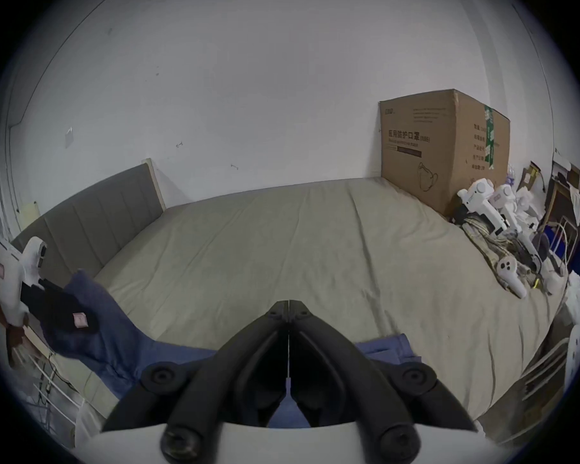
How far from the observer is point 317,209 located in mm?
704

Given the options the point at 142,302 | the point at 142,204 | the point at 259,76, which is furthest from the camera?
the point at 142,204

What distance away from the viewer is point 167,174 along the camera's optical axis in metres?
0.995

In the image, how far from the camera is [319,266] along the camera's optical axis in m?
0.423

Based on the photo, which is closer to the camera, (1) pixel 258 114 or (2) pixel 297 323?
(2) pixel 297 323

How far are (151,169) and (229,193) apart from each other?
0.594 metres

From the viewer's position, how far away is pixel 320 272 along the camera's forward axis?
403 mm

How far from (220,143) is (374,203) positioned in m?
0.893

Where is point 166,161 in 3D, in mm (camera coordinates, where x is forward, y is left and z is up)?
(954, 808, 459)

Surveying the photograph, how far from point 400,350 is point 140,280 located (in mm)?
671

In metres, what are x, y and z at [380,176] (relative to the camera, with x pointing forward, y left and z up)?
(1.071, -0.597, 0.364)

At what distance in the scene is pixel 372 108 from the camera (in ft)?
2.799

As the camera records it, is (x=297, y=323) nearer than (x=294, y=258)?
Yes

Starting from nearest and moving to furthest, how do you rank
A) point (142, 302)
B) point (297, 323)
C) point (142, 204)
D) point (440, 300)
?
point (297, 323), point (440, 300), point (142, 302), point (142, 204)

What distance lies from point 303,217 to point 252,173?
0.556 metres

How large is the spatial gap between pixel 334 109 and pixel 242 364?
1.136 metres

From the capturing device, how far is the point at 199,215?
832 millimetres

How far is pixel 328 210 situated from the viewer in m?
0.680

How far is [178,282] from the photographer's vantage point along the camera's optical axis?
0.418m

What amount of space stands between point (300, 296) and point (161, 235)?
69.7 cm

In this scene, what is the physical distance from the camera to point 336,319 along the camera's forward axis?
293 millimetres

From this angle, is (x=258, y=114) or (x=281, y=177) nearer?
(x=258, y=114)

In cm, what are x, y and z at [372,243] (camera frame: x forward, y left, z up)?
(46.7, -22.8, -3.2)
